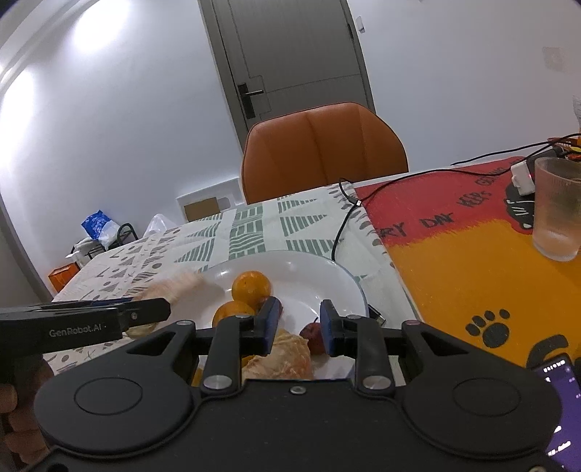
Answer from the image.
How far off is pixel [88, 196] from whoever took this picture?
About 65.6 in from the camera.
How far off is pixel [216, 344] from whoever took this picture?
About 2.9 in from the camera.
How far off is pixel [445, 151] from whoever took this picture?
About 37.8 in from the camera.
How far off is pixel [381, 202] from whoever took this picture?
About 17.1 in from the camera.
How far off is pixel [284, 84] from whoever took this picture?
About 58.1 in from the camera.
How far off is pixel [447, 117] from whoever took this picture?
About 33.4 in from the camera.
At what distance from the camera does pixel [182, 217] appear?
It's about 70.8 in away.
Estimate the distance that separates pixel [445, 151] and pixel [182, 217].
Close to 65.7 in.
